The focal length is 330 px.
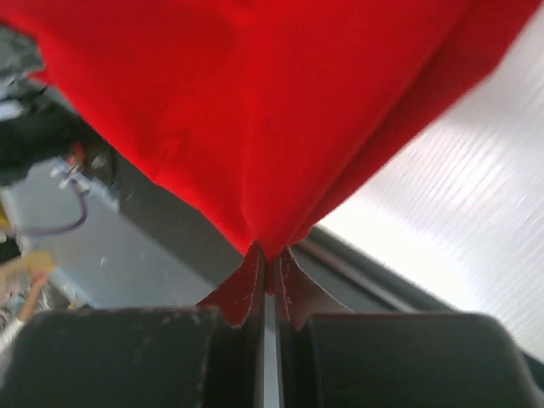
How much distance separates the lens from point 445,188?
0.693 ft

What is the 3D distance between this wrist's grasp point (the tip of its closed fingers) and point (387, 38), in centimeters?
12.3

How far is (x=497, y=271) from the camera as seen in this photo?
8.51 inches

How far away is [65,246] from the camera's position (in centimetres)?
65.9

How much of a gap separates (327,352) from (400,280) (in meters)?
0.253

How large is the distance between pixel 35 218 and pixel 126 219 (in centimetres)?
37.0

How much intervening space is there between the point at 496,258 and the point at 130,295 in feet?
1.808

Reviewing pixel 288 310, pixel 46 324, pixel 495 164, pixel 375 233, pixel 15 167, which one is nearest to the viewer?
pixel 46 324

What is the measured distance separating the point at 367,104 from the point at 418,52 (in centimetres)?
3.5

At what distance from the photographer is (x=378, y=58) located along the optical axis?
0.175m

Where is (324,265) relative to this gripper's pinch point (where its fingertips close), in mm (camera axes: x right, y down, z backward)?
(47, 34, -148)

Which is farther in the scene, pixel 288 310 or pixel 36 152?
pixel 36 152

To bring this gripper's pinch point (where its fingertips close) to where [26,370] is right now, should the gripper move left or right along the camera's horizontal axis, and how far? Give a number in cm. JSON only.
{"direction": "left", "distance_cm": 2.1}

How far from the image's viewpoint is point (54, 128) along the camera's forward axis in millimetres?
410

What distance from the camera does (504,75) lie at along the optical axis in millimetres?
171

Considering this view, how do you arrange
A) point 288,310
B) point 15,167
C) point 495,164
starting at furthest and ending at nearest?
point 15,167 > point 495,164 > point 288,310

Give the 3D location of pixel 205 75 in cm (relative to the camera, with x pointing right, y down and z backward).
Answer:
(-4.1, -8.2, -20.2)

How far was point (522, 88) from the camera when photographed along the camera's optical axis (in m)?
0.169

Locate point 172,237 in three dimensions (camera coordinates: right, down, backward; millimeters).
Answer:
(-127, 36, -416)

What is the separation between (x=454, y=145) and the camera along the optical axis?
19.8 centimetres

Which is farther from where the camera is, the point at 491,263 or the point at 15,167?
the point at 15,167

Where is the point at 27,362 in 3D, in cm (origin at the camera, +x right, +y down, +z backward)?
(-2.3, 1.4, -3.0)

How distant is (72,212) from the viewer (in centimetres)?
56.2

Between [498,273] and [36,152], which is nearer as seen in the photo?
[498,273]

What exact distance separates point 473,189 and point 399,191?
0.044 m

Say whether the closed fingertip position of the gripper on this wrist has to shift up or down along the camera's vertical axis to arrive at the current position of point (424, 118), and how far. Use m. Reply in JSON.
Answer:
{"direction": "up", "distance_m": 0.069}

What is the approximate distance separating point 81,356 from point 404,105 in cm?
19.2
